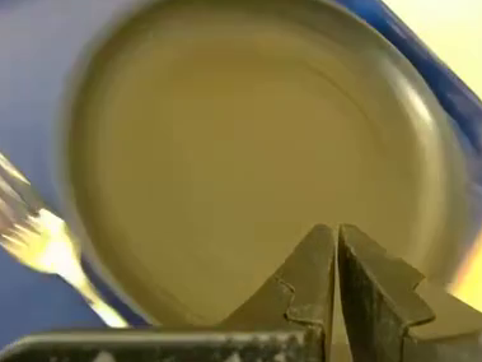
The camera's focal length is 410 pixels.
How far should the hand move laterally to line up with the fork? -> 6.2 inches left or so.
